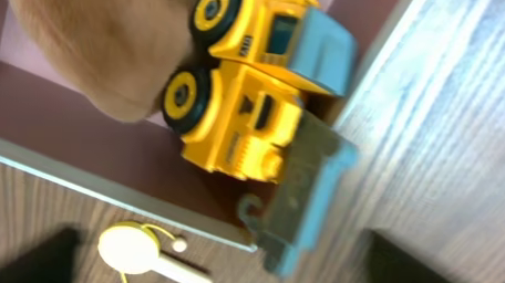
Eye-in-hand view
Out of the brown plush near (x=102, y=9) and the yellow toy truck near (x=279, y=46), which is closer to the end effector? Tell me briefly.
Nearer: the yellow toy truck

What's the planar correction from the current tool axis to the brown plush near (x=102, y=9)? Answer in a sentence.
Move 0.053 m left and 0.044 m up.

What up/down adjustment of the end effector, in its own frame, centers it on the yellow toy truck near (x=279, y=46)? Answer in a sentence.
You'd move 0.033 m up.

